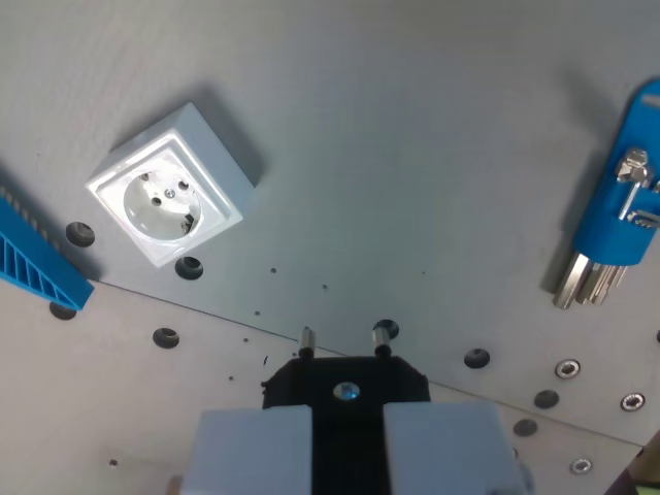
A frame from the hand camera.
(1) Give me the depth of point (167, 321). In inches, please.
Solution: 16.9 in
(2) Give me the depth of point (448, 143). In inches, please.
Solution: 14.7 in
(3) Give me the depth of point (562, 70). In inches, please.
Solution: 14.0 in
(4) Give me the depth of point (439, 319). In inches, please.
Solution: 16.9 in
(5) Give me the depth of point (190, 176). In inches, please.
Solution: 13.0 in
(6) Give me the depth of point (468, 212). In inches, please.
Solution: 15.5 in
